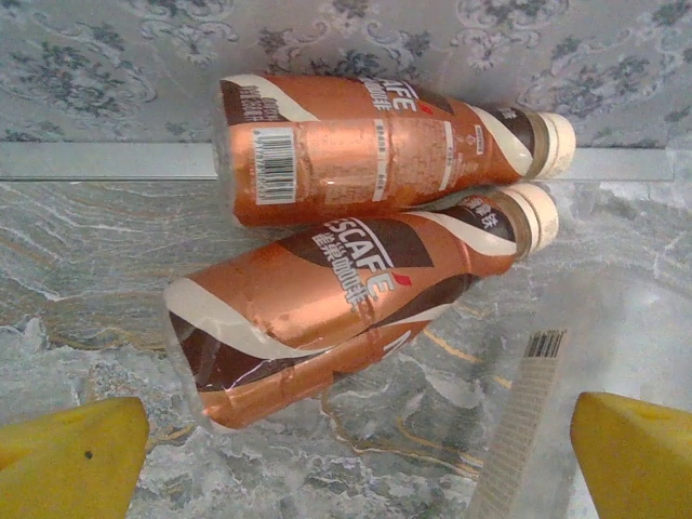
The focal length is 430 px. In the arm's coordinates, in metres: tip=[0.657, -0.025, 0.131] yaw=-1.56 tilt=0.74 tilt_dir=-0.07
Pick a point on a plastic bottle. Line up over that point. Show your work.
Plastic bottle: pixel (298, 313)
Spot straight below the gripper: (341, 402)
Gap right in the image ≈ -0.017 m
Gap up in the image ≈ 0.030 m
Image right, in the arm's axes = (cos(yaw), sin(yaw)) = (cos(-1.56), sin(-1.56)) = (0.011, -1.000)
Image up, in the arm's axes = (-sin(yaw), cos(yaw)) = (1.000, 0.011)
Move = gap right × image right + gap up × image up = -0.017 × (0.011, -1.000) + 0.030 × (1.000, 0.011) = (0.030, 0.017) m
Target = tip + move = (0.657, -0.025) + (0.030, 0.017) = (0.687, -0.008) m
Distance to move = √(0.030² + 0.017²) = 0.034 m
Lined up to begin with (within 0.02 m)? 0.034 ≥ 0.02, so no
